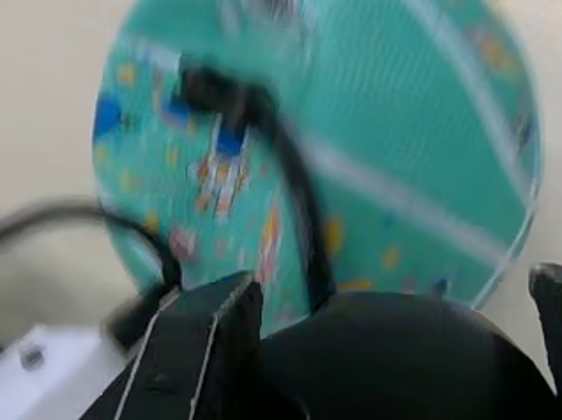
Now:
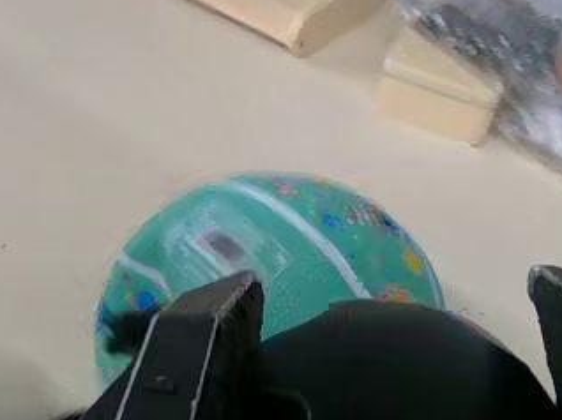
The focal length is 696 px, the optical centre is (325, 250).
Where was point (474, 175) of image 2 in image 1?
[509, 14]
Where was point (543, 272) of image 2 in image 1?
on the gripper
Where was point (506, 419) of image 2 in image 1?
on the gripper
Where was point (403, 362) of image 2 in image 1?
on the gripper
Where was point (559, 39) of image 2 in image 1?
out of view
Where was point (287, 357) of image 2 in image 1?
on the gripper
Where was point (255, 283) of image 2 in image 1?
on the gripper
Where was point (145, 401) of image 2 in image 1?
on the gripper
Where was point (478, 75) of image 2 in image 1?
out of view
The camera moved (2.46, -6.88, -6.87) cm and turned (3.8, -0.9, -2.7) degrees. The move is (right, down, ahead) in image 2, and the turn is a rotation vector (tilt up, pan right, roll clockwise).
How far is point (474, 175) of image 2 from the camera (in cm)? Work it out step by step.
In image 1: (509, 14)
Lens distortion: small
With the camera's turn undone = (509, 14) rotated by (-3.8, 0.9, 2.7) degrees = (527, 72)
Shift in y = 72 - 175 = -103 px
Pixels from centre = 72 - 250 = -178 px
Depth = (focal length * move down - pixels from centre * move ahead) / shift = (696 * (-6.88) - (-178) * (-6.87)) / (-103) = (-4788.48 - 1222.86) / (-103) = -6011.34 / (-103) = 58.4 cm
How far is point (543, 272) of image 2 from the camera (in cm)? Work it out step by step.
In image 1: it moves with the camera, so can't triangulate
Estimated depth ≈ 8.9 cm
